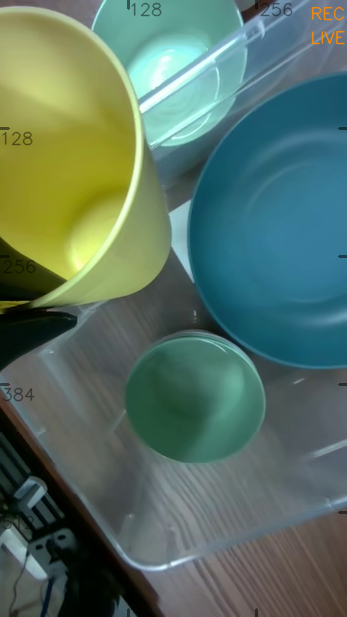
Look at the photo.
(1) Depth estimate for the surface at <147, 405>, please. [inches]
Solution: 11.8
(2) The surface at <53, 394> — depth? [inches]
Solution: 13.9
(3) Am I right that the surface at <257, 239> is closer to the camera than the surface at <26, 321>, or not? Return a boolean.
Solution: False
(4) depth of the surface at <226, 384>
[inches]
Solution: 12.7
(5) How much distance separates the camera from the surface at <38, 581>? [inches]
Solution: 15.3
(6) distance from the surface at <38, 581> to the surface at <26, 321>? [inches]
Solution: 19.3
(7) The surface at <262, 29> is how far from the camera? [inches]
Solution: 10.1
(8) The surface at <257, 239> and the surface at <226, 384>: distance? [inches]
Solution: 5.8
